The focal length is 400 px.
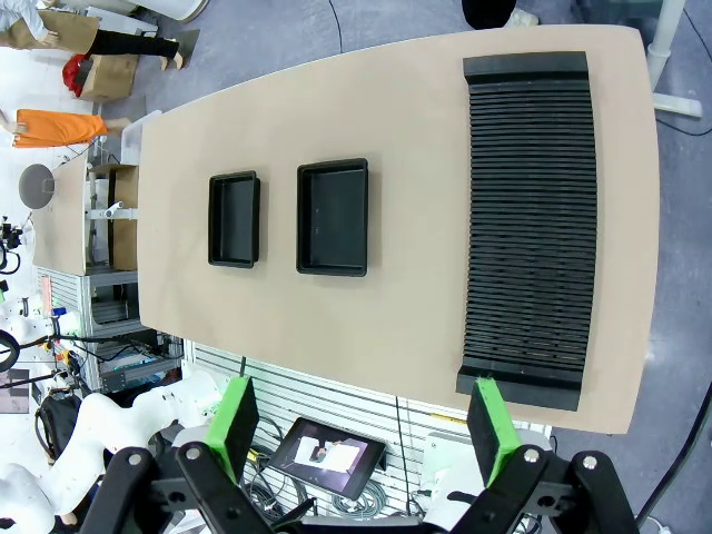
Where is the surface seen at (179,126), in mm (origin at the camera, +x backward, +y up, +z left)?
(-897, 387, 448)

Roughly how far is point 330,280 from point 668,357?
124.9 centimetres

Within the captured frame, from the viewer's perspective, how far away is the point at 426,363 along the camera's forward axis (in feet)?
2.02

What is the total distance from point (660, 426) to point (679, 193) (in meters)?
0.85

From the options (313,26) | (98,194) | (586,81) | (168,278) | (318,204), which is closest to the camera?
(586,81)

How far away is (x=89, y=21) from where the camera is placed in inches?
62.53

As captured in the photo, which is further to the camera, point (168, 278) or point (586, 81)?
point (168, 278)

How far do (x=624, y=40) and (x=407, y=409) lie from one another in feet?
2.54

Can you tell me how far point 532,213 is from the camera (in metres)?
0.49

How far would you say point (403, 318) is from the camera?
632 mm

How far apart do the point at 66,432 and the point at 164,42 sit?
7.982 feet

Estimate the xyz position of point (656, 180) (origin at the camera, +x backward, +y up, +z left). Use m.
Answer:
(-0.415, 0.131, -0.406)

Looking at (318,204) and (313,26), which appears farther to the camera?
(313,26)

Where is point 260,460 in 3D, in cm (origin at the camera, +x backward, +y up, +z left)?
(-100.4, -50.5, 26.2)

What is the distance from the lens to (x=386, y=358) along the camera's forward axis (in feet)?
2.15

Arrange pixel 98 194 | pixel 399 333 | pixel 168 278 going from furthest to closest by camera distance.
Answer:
pixel 98 194 > pixel 168 278 > pixel 399 333

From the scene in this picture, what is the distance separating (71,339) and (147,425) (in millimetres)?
1133

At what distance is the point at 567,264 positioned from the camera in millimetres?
476

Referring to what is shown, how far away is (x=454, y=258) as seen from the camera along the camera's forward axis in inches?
22.86

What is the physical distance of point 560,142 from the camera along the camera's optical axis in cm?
46.3

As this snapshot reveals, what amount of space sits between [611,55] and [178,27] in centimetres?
284.4

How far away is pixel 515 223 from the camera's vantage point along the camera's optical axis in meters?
0.51
